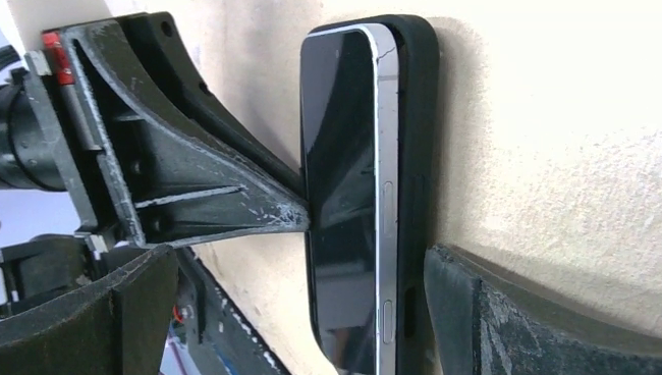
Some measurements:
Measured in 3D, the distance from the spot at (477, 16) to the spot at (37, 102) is 167 mm.
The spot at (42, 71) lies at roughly 168 mm from the camera.
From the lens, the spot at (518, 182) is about 131 mm away.
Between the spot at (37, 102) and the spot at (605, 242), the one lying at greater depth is the spot at (37, 102).
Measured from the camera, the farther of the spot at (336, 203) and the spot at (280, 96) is the spot at (280, 96).
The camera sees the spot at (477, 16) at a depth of 133 mm.
